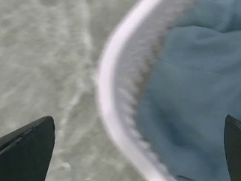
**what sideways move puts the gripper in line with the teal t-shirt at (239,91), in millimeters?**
right by 80 mm

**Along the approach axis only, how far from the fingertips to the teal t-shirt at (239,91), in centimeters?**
approximately 7.3 cm

